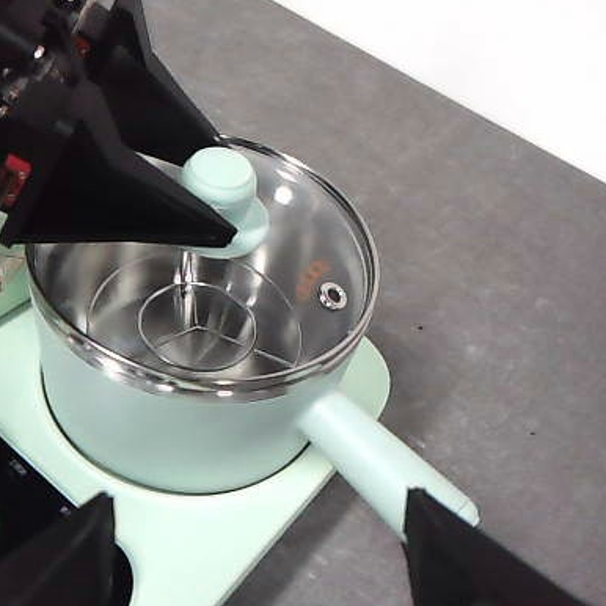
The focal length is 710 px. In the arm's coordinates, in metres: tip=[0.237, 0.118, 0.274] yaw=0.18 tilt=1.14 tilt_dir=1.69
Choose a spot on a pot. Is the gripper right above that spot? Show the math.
Pot: at (200, 324)
Going straight down, the gripper lands: below the picture
Gap right in the picture ≈ -0.012 m
Gap up in the picture ≈ 0.182 m
Picture right, in the arm's axes = (cos(yaw), sin(yaw)) = (cos(0.18), sin(0.18)) = (0.984, 0.179)
Picture up, in the arm's axes = (-sin(yaw), cos(yaw)) = (-0.179, 0.984)
Move = gap right × picture right + gap up × picture up = -0.012 × (0.984, 0.179) + 0.182 × (-0.179, 0.984) = (-0.044, 0.177) m
Goal = tip + move = (0.237, 0.118) + (-0.044, 0.177) = (0.193, 0.295) m
Distance to move = √((-0.044)² + 0.177²) = 0.182 m
Lined up (within 0.02 m)? 0.182 ≥ 0.02, so no
